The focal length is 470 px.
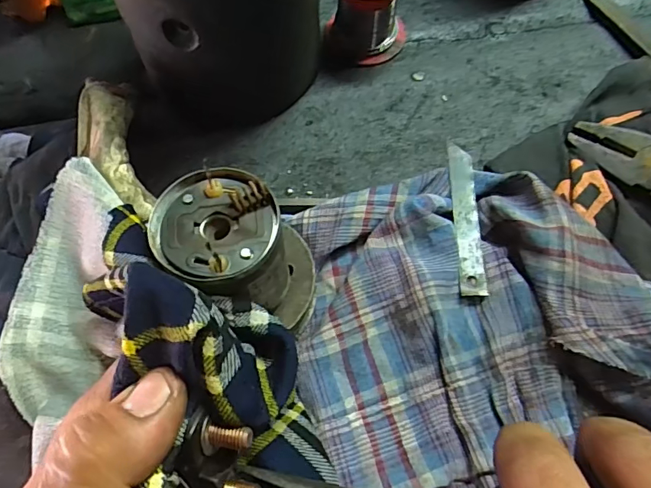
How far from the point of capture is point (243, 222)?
18.4 centimetres

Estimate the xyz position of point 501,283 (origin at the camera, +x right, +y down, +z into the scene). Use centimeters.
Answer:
(8.6, 2.0, 23.4)

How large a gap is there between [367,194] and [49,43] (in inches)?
9.84

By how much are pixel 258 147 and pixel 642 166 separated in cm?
21.1

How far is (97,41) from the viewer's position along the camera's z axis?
325 millimetres

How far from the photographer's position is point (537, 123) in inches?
11.42

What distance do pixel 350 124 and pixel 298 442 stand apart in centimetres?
18.8

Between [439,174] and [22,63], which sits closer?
[439,174]

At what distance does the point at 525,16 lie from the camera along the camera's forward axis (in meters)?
0.332

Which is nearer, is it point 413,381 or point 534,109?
point 413,381

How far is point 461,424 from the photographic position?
0.205 m

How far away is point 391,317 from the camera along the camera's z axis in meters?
0.229

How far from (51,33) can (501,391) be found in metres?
0.361

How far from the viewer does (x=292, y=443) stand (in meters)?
0.182

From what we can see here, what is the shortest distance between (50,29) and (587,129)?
0.353 m

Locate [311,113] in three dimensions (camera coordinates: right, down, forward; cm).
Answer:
(-0.9, -8.2, 29.5)

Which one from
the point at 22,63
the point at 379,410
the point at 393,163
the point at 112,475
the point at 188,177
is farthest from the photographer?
the point at 22,63

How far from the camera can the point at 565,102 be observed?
296 millimetres

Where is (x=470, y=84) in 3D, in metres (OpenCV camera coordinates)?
(0.092, -0.101, 0.303)

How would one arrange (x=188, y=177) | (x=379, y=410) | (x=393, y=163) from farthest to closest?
(x=393, y=163), (x=379, y=410), (x=188, y=177)

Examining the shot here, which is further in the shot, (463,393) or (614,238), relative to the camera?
(614,238)

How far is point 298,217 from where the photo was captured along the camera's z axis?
255 mm

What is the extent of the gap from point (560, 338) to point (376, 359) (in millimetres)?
82
